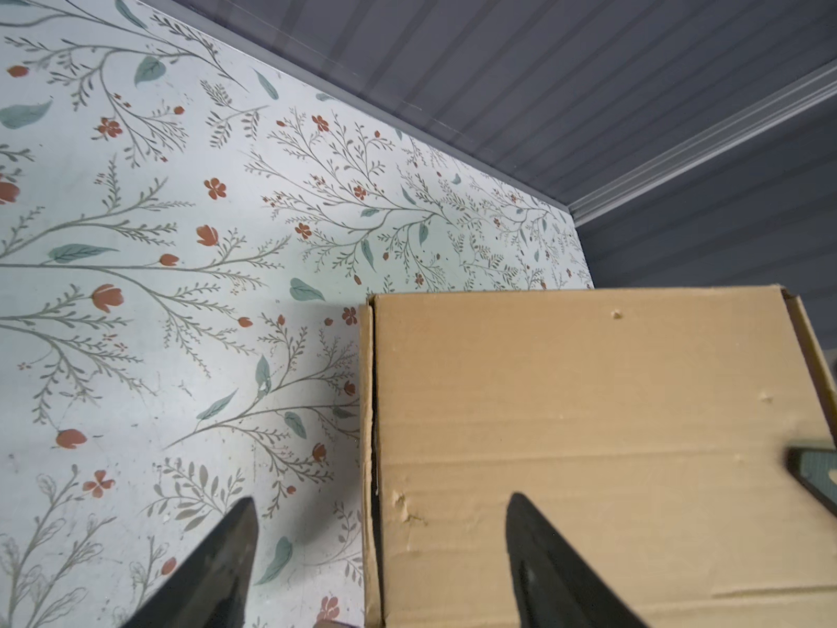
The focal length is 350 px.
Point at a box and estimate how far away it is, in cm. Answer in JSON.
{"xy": [622, 404], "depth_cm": 20.3}
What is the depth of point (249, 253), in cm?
27.4
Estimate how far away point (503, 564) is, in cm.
17.6
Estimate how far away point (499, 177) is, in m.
0.59
